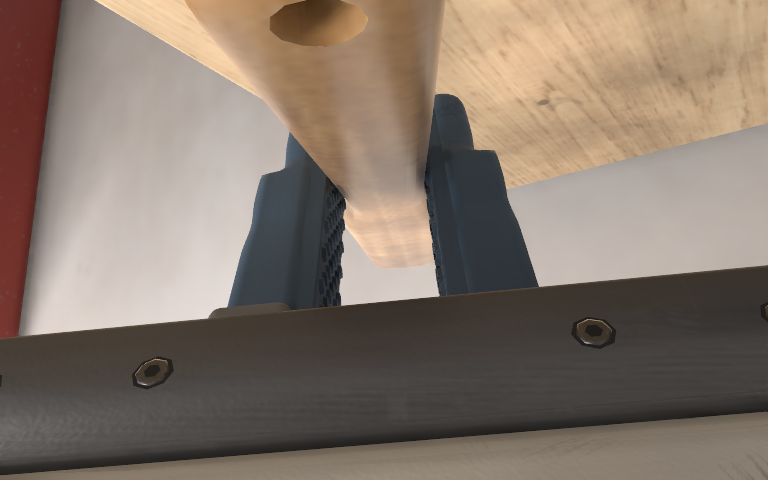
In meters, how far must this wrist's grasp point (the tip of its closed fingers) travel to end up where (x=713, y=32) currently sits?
0.226

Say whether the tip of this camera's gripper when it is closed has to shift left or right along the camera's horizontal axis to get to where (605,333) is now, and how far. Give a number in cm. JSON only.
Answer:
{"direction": "right", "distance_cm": 2.5}

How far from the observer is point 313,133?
8.9 cm

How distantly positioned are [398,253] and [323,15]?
18.6 centimetres

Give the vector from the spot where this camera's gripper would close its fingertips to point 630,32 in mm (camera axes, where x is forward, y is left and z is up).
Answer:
(141, -118, 72)

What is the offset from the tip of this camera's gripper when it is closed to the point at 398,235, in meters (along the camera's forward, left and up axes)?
(0.038, -0.005, -0.025)

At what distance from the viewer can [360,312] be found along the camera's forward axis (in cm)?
7.8

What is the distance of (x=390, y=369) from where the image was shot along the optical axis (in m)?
0.070

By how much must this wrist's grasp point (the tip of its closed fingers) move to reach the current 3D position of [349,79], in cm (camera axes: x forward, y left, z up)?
(-9.3, 0.3, -0.9)

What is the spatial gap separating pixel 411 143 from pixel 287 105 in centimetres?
2.8

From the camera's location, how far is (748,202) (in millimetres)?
444

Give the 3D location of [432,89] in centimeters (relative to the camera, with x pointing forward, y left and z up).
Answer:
(8.2, -0.6, 1.9)

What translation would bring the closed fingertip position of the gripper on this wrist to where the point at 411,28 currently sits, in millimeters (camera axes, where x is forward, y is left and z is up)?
(-103, -3, -7)

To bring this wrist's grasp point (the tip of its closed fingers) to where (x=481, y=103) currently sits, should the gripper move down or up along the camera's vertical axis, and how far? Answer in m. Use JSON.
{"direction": "up", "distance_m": 0.051}

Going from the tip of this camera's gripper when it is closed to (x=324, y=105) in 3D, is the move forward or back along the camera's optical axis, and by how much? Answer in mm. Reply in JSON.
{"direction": "back", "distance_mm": 85}

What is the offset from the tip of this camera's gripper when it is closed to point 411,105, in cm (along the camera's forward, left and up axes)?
(-8.1, -0.4, -0.9)

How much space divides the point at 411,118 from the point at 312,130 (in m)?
0.014

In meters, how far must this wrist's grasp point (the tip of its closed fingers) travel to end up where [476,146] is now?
0.262

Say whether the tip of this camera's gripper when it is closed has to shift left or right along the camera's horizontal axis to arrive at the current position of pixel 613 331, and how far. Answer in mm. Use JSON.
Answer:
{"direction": "right", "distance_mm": 26}

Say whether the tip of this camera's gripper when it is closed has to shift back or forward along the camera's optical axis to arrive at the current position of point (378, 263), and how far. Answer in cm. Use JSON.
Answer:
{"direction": "forward", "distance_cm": 11.4}
